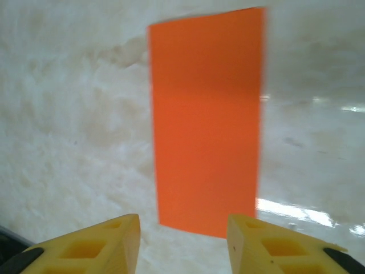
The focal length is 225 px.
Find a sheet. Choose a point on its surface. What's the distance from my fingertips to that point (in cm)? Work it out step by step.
Where the fingertips would meet: pixel (184, 224), depth ≈ 9.3 cm
Sheet: pixel (205, 120), depth ≈ 19.4 cm
Forward = object depth - fingertip depth = 19.4 - 9.3 = 10.1 cm
Right of the fingertips ≈ 1.9 cm
Down from the fingertips ≈ -5.2 cm
Distance = √(forward² + right² + down²) = √(10.1² + 1.9² + (-5.2)²) = 11.5 cm
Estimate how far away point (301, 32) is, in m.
0.155
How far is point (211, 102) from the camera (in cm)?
18.9
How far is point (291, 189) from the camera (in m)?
0.175
